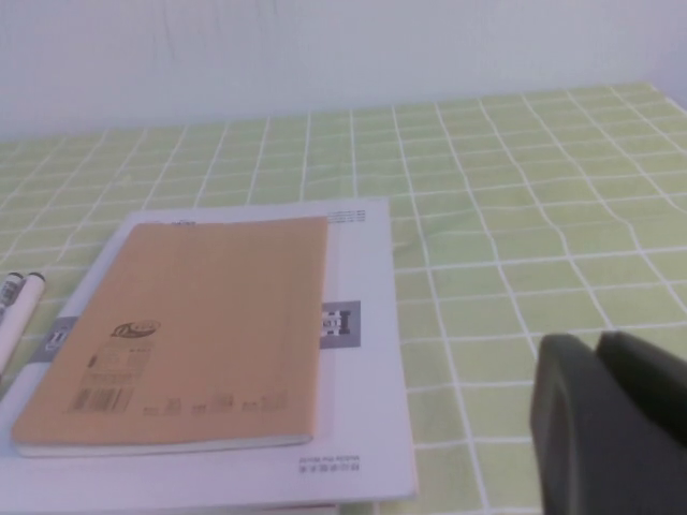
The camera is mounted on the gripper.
measured distance point (499, 355) to the notebook located at (204, 322) ... 6.6 inches
point (502, 341) to point (461, 101) dist ... 16.6 inches
point (502, 341) depth estimate ... 14.7 inches
viewer distance to point (499, 355) ... 14.3 inches
